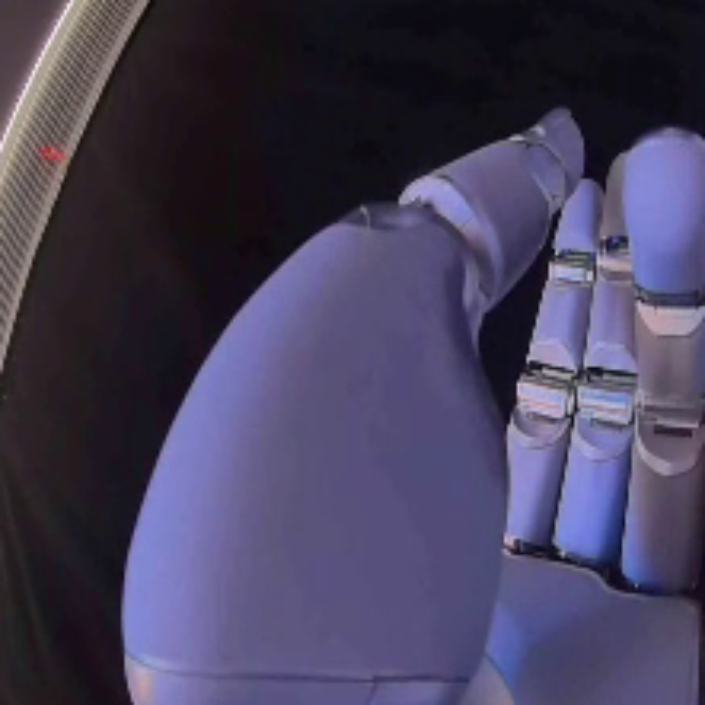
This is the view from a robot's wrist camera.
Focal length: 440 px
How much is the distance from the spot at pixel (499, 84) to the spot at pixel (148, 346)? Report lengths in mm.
836 millimeters
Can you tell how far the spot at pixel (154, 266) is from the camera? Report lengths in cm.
94.8 centimeters
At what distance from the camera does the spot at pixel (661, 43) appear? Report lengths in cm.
53.7 centimeters
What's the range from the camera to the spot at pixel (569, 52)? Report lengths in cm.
61.0 centimeters
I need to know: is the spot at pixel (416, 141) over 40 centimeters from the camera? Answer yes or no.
yes
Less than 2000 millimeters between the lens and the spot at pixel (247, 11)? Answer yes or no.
yes
